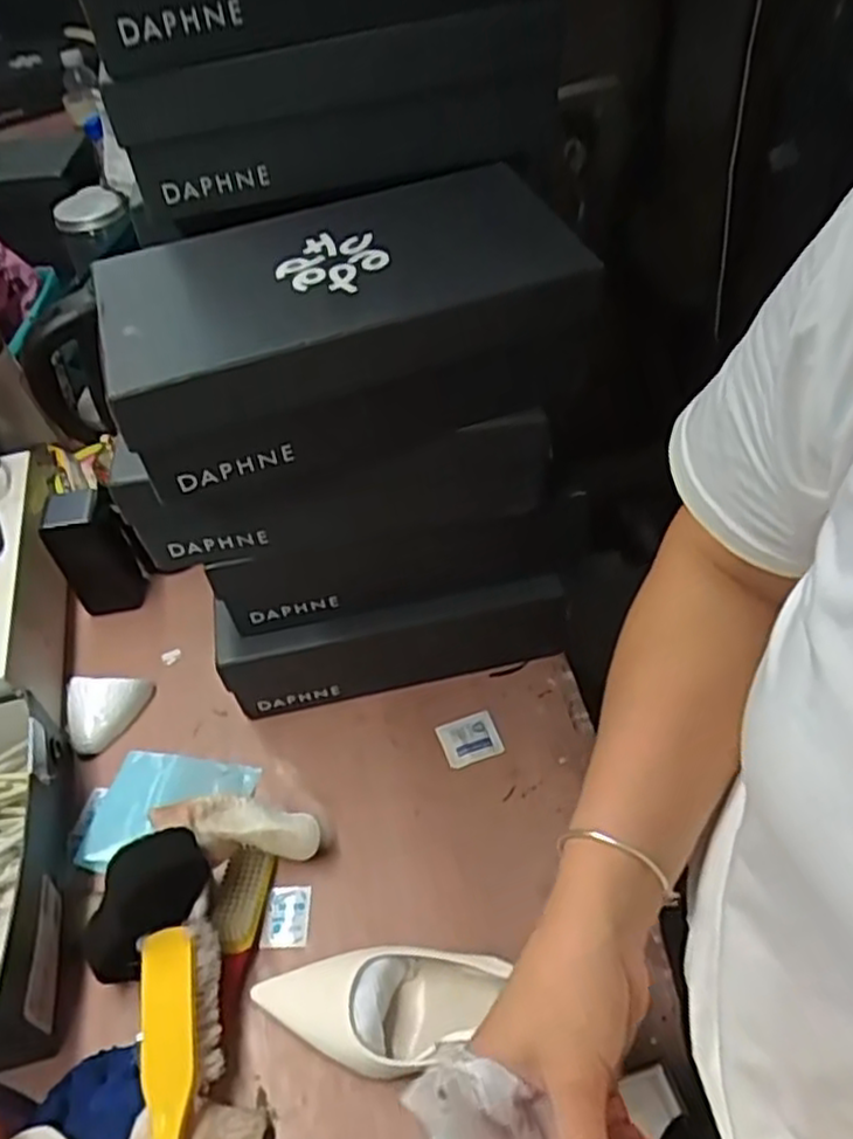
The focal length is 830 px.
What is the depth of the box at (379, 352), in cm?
55.5
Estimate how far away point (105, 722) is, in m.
0.73
